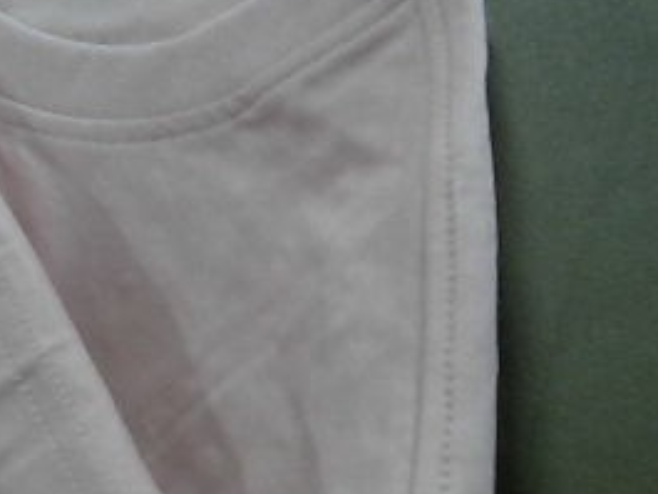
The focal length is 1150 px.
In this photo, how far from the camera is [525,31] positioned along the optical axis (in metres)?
0.226

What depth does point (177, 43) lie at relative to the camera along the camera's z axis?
0.239m

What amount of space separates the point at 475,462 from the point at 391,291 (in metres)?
0.039

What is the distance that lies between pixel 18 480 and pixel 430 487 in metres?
0.077

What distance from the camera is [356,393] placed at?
20.9 cm

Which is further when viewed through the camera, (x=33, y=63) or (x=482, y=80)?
(x=33, y=63)

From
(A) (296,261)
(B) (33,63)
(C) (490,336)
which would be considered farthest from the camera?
(B) (33,63)

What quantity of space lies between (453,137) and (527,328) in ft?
0.124

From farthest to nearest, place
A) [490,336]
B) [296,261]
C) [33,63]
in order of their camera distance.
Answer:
1. [33,63]
2. [296,261]
3. [490,336]

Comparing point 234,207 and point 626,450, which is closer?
point 626,450

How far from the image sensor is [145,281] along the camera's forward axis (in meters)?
0.231

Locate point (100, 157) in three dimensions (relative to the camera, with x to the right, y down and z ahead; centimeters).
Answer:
(-4.7, -1.8, 23.8)

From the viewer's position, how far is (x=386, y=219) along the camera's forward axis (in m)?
0.219

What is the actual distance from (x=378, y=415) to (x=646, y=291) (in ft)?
0.176

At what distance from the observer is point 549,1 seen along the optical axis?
226 mm

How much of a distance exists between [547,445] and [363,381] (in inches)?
1.39

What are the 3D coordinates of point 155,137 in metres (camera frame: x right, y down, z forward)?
(-0.036, -0.022, 0.236)

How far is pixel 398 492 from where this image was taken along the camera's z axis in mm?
194

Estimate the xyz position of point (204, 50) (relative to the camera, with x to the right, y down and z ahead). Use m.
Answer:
(-0.025, -0.040, 0.237)

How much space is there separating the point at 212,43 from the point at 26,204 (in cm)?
5.1

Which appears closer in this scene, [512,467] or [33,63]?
[512,467]

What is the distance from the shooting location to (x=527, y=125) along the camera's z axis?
22.2cm

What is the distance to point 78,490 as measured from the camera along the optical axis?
201 mm
